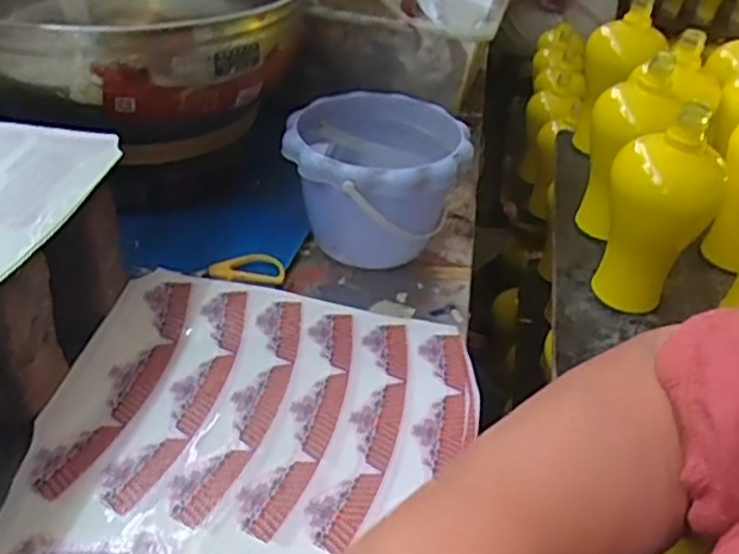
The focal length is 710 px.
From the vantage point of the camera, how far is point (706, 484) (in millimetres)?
295

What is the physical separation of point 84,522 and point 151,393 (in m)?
0.110

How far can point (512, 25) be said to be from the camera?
210.1 centimetres

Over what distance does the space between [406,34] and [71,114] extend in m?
0.350

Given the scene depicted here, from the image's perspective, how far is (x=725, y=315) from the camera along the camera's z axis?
317 mm

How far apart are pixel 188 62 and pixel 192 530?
329mm

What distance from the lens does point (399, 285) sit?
2.036ft

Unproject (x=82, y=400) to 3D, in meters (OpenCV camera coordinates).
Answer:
(-0.194, 0.084, 0.484)

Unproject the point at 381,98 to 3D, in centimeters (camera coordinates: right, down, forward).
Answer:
(1.1, -16.5, 66.1)

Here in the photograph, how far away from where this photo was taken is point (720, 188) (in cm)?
67.8

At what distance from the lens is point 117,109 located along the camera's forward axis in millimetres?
544

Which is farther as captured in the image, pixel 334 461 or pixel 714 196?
pixel 714 196

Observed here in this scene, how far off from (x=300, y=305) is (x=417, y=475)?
7.08 inches

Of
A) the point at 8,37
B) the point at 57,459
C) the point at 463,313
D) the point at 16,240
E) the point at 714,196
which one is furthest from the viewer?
the point at 714,196

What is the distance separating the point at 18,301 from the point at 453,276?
359mm

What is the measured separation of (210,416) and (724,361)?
326 mm

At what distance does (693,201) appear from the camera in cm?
65.2

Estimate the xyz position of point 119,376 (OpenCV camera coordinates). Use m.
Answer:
(-0.177, 0.071, 0.508)

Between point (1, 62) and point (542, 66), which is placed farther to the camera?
point (542, 66)

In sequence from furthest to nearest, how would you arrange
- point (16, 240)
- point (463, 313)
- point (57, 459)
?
point (463, 313) → point (57, 459) → point (16, 240)

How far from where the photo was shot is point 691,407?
0.293 m

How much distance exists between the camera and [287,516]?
0.427m

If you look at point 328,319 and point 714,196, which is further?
point 714,196
